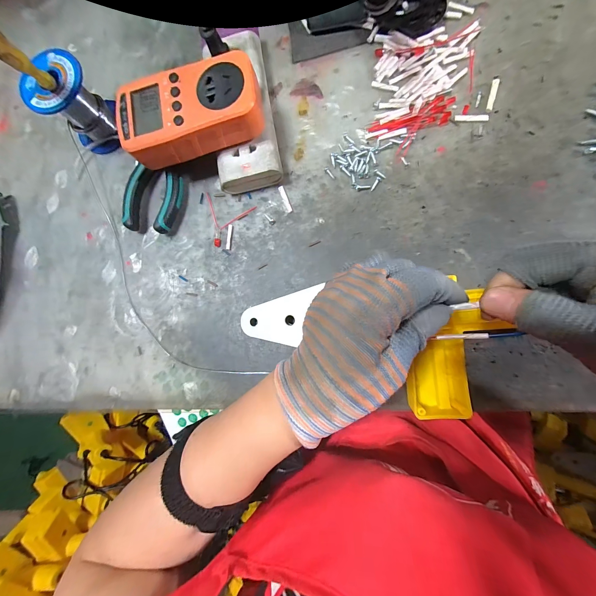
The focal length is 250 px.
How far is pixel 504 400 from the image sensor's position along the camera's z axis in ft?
0.72

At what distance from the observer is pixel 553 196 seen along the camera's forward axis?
22.8 cm

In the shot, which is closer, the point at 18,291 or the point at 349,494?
the point at 349,494

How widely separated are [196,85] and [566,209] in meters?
0.34

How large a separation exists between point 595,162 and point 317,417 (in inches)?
13.07

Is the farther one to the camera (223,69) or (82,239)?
(82,239)

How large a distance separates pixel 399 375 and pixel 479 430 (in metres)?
0.29

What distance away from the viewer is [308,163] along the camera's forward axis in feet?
0.87

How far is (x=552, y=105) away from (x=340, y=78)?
201 millimetres

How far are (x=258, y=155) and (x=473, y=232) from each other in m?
0.22

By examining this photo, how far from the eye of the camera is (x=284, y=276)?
25.7 centimetres

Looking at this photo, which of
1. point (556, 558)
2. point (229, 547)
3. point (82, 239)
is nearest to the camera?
point (556, 558)

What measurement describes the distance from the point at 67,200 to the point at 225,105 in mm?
232

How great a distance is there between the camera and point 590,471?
0.62 metres

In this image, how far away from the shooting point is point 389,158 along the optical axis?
25.4 centimetres

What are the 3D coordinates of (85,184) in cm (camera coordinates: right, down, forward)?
(-24.5, -13.0, 29.1)

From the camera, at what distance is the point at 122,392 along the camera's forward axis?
0.27 metres

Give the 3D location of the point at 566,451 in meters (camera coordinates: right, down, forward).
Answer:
(0.689, 0.393, 0.649)

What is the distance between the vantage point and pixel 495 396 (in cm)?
22.0

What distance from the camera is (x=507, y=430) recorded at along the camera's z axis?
36.5 cm

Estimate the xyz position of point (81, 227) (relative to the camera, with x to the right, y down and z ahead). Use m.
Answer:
(-0.249, -0.081, 0.291)

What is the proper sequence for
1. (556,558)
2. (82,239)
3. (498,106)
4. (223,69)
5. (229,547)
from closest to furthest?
(556,558) → (229,547) → (223,69) → (498,106) → (82,239)

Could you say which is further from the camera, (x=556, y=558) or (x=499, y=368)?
(x=499, y=368)
